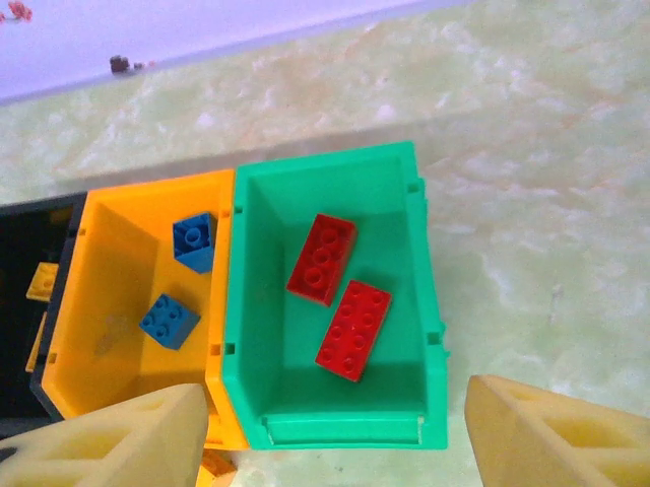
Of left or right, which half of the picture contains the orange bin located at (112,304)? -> Left
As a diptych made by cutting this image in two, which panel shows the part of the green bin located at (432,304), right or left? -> Right
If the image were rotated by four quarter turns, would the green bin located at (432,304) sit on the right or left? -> Right
